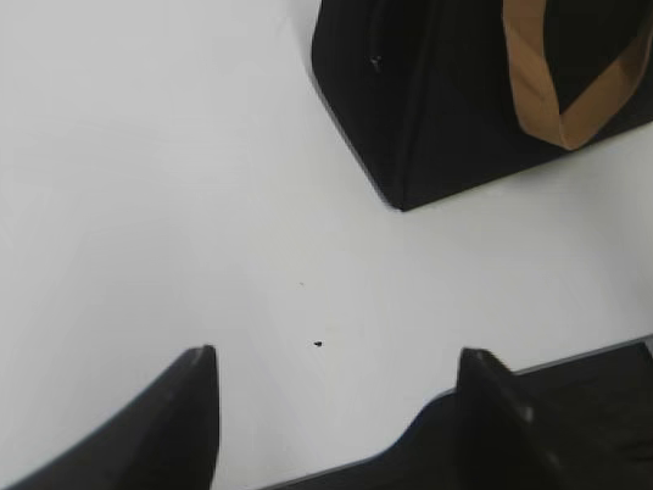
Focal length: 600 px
I wonder if the spot at pixel 408,461 is further away from the camera than the spot at pixel 297,198. (Y/N) -> N
Between the spot at pixel 55,452 and the spot at pixel 461,232, how far is it, in cm? A rough figure will do. -> 29 cm
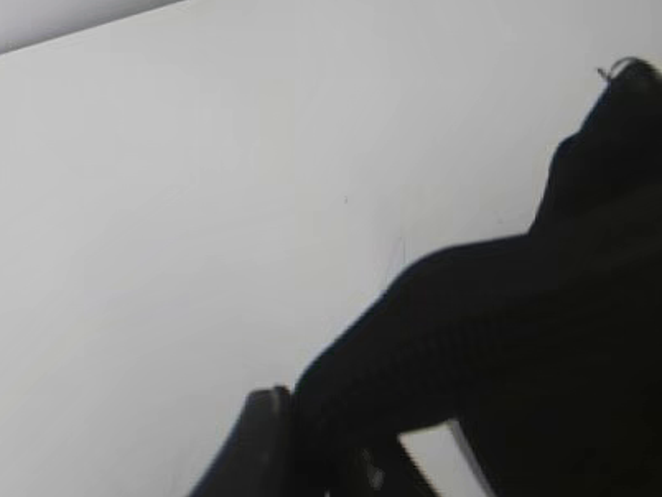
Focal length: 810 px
I wonder if the spot at pixel 389,237 is further away from the camera than the spot at pixel 150,89. (Y/N) -> N
Between the spot at pixel 634,38 and the spot at pixel 150,89, how far is it, in cm? A rough figure will do. -> 25 cm
